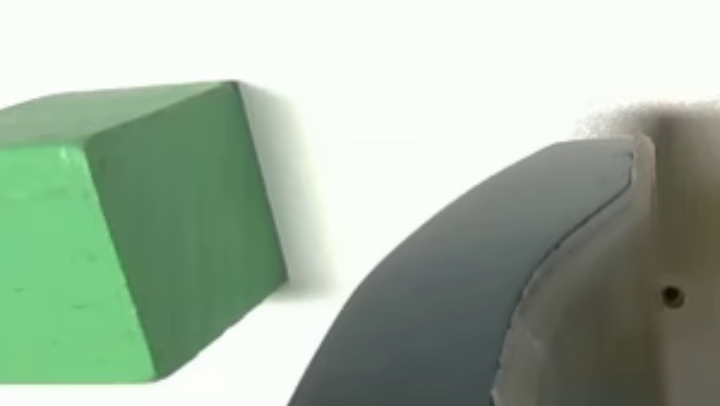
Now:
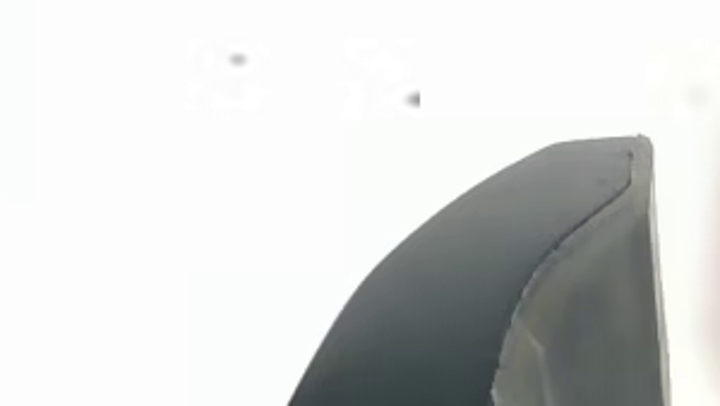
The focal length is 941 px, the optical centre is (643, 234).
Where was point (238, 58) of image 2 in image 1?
out of view
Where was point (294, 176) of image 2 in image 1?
out of view
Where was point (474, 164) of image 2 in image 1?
out of view
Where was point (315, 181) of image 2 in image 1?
out of view
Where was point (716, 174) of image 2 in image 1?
out of view
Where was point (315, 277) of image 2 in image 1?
out of view
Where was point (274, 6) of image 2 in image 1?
out of view
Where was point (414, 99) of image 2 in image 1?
out of view
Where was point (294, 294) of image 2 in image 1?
out of view
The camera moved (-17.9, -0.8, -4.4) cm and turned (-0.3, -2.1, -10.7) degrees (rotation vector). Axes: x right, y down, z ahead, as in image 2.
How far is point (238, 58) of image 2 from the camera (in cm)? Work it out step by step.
Match in image 1: out of view, so can't triangulate
Depth by eye ≈ 27.4 cm
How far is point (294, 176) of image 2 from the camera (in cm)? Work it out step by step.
Match in image 1: out of view, so can't triangulate
Depth by eye ≈ 28.3 cm
